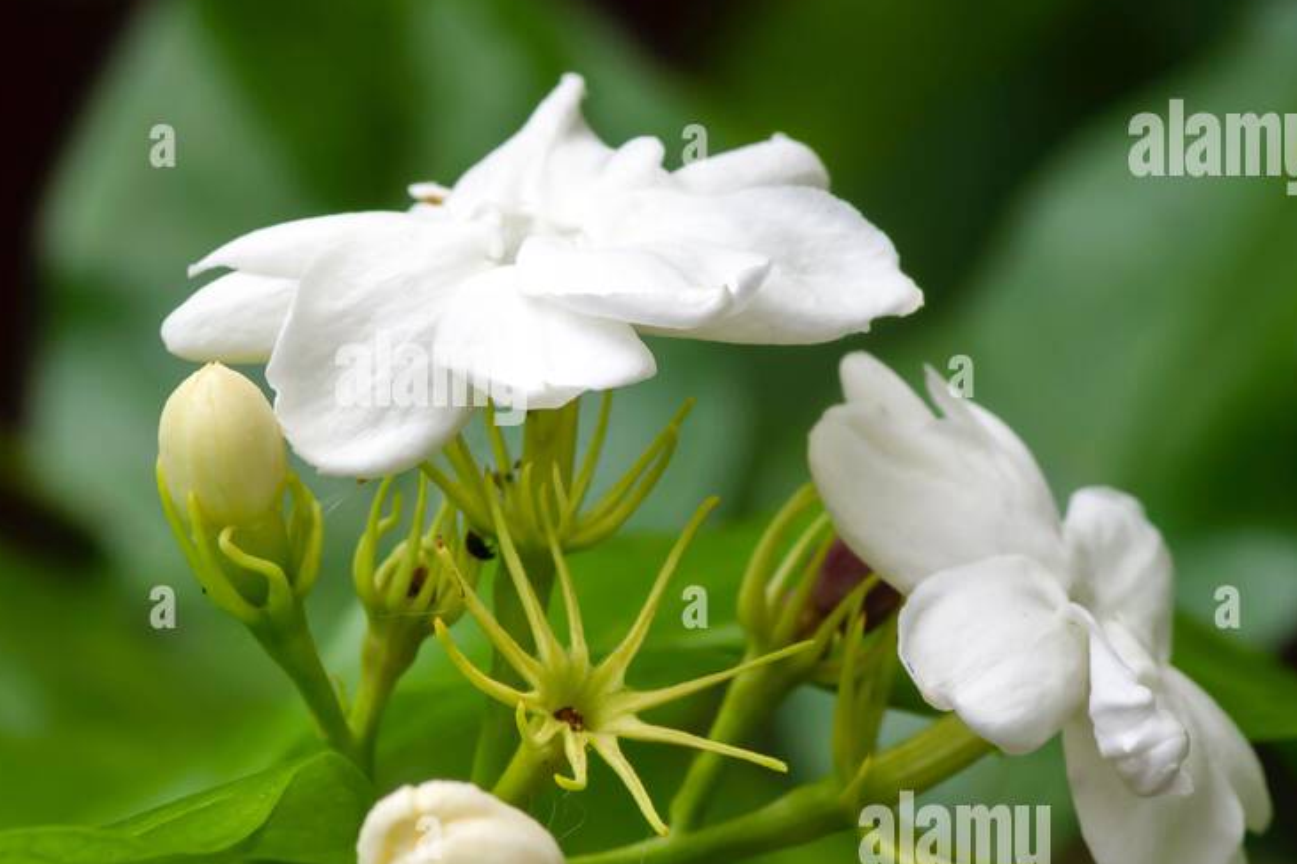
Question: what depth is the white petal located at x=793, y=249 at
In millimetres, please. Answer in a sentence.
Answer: Measured from the camera, the white petal located at x=793, y=249 is 153 mm away.

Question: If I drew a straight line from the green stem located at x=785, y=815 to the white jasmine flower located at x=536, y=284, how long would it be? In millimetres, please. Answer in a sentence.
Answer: The real-world distance between the green stem located at x=785, y=815 and the white jasmine flower located at x=536, y=284 is approximately 27 mm.

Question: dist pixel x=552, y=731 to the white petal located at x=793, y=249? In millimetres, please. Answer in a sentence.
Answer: The real-world distance between pixel x=552, y=731 and the white petal located at x=793, y=249 is approximately 24 mm.

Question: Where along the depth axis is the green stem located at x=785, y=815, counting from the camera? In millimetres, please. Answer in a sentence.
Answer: Seen from the camera, the green stem located at x=785, y=815 lies at a depth of 157 mm.

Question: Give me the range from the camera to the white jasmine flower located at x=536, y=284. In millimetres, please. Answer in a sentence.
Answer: The depth of the white jasmine flower located at x=536, y=284 is 151 mm.

